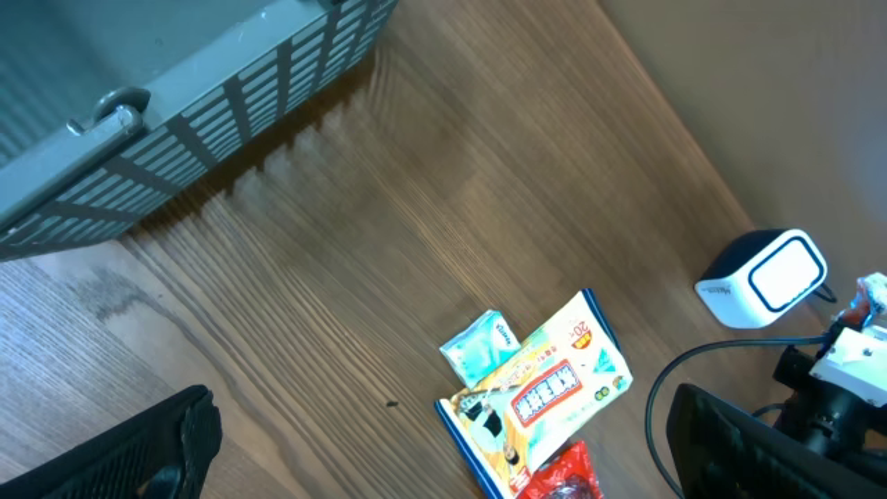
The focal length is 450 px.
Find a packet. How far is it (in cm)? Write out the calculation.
Location: (513, 417)
Opposite edges: (464, 458), (615, 341)
Span in the image = √((615 - 464)² + (458 - 341)²) = 191 px
Actual span ≈ 21.6 cm
Depth = focal length · actual span / span in the image = 450 · 21.6 / 191 = 50.9 cm
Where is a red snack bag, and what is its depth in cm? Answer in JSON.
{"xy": [564, 473], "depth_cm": 51.1}
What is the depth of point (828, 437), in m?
0.389
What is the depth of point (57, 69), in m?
0.375
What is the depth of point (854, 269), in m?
0.590
